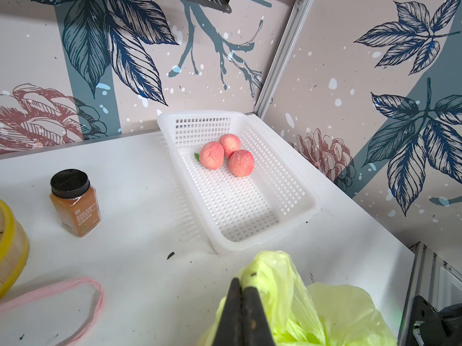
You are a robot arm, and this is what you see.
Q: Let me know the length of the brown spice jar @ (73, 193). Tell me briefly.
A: The object referred to as the brown spice jar @ (73, 193) is roughly 10.5 centimeters long.
